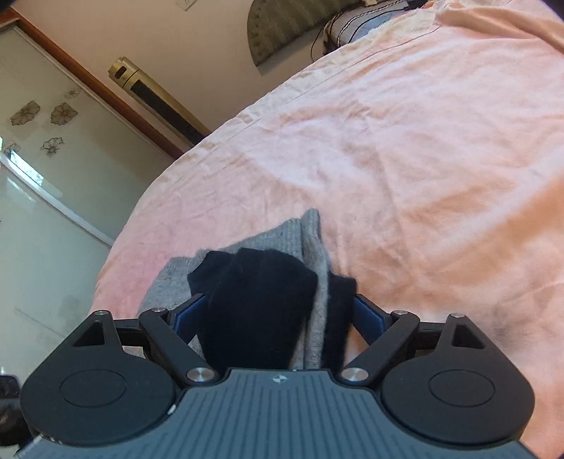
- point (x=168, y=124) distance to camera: 116.7 centimetres
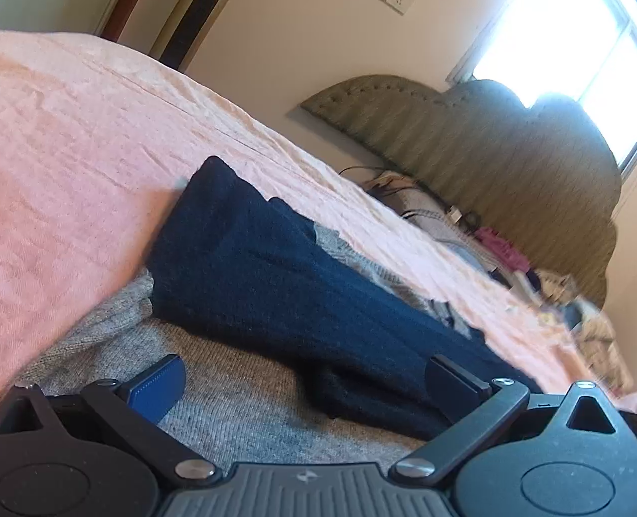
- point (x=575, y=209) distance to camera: 148.0 centimetres
